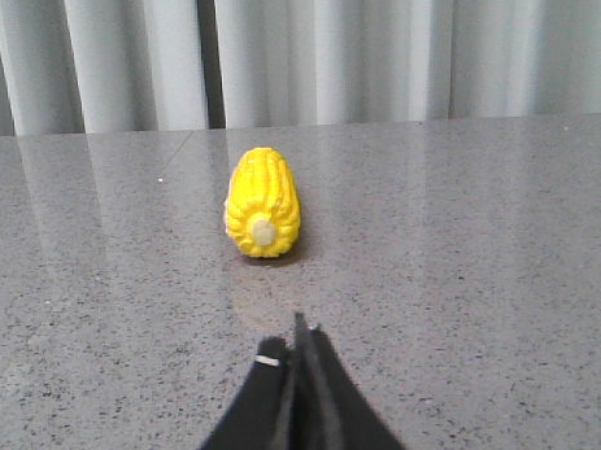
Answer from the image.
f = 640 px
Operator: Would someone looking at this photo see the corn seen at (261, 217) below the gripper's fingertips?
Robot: no
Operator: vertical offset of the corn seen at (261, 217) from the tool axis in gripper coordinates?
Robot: down 2.8 in
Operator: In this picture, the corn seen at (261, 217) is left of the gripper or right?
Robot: left
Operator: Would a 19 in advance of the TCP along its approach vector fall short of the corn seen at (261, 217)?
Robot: no
